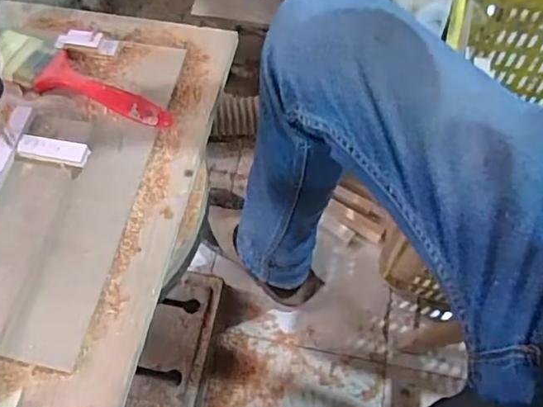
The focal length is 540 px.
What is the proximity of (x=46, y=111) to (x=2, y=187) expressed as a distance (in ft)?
0.28

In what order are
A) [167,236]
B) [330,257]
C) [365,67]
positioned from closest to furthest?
[167,236], [365,67], [330,257]

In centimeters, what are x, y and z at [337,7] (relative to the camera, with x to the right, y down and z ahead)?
(5.4, -16.3, 46.0)

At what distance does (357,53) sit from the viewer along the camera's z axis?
17.83 inches

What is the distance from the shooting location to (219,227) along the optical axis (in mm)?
858

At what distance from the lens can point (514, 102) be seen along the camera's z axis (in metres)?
0.45

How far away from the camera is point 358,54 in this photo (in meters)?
0.45

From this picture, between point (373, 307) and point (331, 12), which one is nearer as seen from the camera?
point (331, 12)

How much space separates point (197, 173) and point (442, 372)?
576mm

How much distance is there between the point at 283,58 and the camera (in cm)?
47.0

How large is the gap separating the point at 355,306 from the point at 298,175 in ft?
1.18

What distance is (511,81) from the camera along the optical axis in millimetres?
967

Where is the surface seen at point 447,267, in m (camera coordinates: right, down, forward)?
(0.145, 0.054, 0.460)

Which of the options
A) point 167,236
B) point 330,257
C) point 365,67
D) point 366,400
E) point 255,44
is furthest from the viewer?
point 255,44

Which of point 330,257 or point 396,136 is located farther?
point 330,257

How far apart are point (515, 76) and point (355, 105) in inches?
24.08

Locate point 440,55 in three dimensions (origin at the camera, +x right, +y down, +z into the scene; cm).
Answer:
(13.4, -11.8, 44.9)

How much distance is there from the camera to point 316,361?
32.73 inches

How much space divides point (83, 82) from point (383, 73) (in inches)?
10.01

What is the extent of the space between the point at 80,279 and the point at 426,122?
0.30 m

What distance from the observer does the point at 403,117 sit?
1.495 ft

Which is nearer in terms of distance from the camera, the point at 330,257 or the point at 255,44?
the point at 330,257

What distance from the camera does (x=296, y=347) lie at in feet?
2.74
